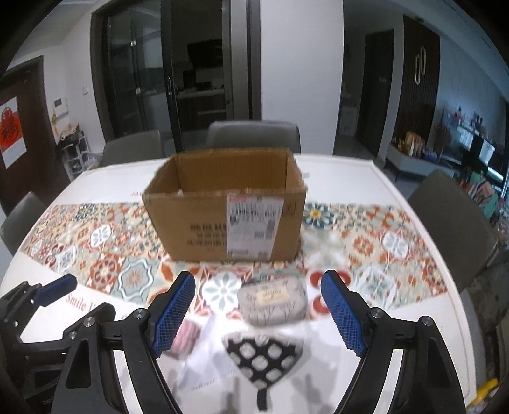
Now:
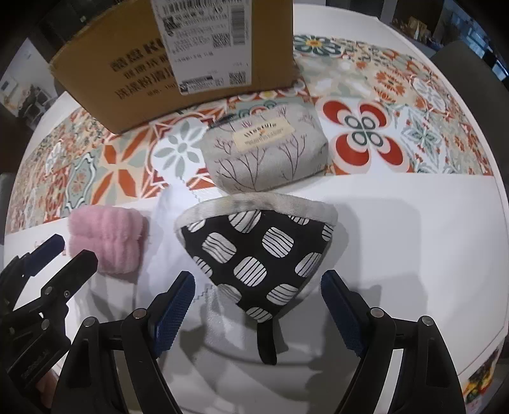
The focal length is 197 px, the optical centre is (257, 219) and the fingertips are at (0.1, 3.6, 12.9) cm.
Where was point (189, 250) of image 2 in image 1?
[229, 350]
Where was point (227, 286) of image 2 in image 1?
[246, 369]
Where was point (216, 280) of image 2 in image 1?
[242, 365]
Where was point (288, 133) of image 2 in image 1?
[286, 299]
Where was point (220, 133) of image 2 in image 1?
[249, 291]
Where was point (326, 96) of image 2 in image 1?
[313, 267]
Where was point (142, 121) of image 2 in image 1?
[195, 259]
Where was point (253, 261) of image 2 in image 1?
[262, 359]
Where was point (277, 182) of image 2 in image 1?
[277, 323]
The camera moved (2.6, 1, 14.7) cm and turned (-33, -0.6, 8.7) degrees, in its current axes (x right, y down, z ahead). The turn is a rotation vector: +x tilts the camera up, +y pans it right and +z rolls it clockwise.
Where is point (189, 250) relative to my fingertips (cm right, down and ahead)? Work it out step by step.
Same point in image 1: (229, 350)
Lens distortion: large, but it mostly cancels out here
Without the rotation = (229, 350) rotated by (33, 0.6, -8.7) degrees = (245, 223)
Shift in x = 245 − 189 = 56 px
Pixels from centre = 245 − 257 = -12 px
Depth = (focal length × move right − pixels from centre × move ahead) / shift = (197 × 2.6 − (-12) × 14.7) / 56 = (512.2 − (-176.4)) / 56 = 688.6 / 56 = 12.3 cm
Right of the camera ≈ -4.5 cm
Down from the camera ≈ 2.0 cm
From the fingertips = (right, down, depth) − fingertips = (-4.5, 2.0, 12.3) − (0.1, 3.6, 12.9) = (-4.6, -1.6, -0.6) cm
Would the fingertips close on that exact spot? maybe
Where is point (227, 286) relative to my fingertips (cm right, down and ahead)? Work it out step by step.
Same point in image 1: (246, 369)
Lens distortion: too large to triangulate
Estimated depth ≈ 11.4 cm
Right of the camera ≈ -1.8 cm
Down from the camera ≈ 4.1 cm
From the fingertips = (right, down, depth) − fingertips = (-1.8, 4.1, 11.4) − (0.1, 3.6, 12.9) = (-1.9, 0.5, -1.5) cm
Would the fingertips close on that exact spot? yes
